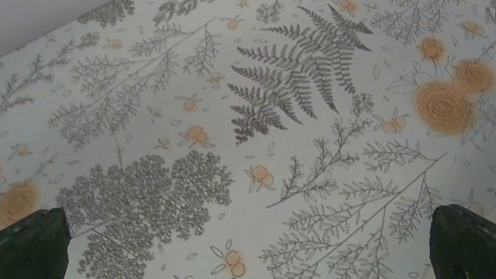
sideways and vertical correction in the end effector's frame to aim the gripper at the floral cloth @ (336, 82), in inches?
right by 2.9 inches, down by 2.2 inches
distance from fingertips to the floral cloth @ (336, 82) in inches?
about 9.3 inches
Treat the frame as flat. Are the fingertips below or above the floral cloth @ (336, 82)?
below
